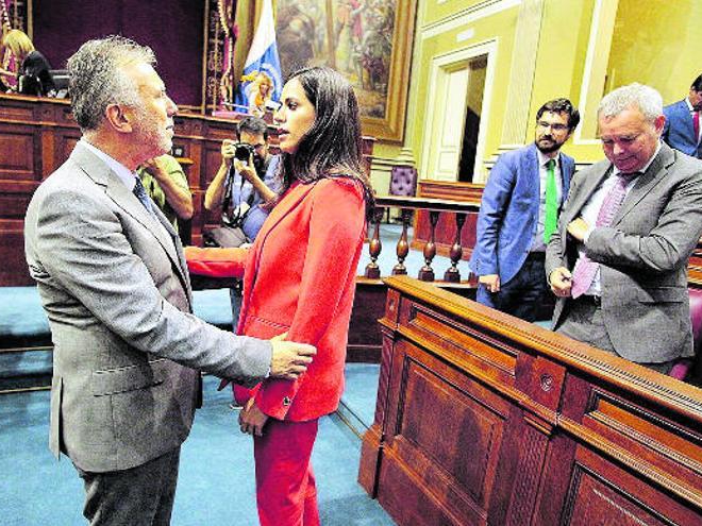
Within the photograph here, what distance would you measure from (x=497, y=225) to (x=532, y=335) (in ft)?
4.32

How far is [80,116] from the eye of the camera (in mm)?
958

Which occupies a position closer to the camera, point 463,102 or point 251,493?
point 251,493

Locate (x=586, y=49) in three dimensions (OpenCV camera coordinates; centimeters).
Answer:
(308, -281, 652)

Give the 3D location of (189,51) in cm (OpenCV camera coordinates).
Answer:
(-276, -362, 809)

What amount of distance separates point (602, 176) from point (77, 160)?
1756mm

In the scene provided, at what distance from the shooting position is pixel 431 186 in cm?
706

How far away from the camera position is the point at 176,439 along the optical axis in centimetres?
110

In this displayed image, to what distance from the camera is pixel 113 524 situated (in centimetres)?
105

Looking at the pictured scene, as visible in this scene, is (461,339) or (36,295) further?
(36,295)

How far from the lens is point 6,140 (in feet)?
12.4

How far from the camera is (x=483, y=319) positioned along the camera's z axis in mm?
1569

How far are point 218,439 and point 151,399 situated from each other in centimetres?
163

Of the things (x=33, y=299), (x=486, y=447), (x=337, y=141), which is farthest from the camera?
(x=33, y=299)

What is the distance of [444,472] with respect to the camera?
5.64ft

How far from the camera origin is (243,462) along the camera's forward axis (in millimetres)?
2326

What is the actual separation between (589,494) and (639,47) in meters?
7.53

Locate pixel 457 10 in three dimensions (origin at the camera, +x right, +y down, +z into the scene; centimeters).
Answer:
(188, -449, 866)

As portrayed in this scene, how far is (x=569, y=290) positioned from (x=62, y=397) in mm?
1697

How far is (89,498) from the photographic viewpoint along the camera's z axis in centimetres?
103

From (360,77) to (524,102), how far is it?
3.21m

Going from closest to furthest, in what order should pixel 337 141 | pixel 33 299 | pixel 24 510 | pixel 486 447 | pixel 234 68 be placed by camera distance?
pixel 337 141, pixel 486 447, pixel 24 510, pixel 33 299, pixel 234 68

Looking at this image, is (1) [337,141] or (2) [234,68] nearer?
(1) [337,141]
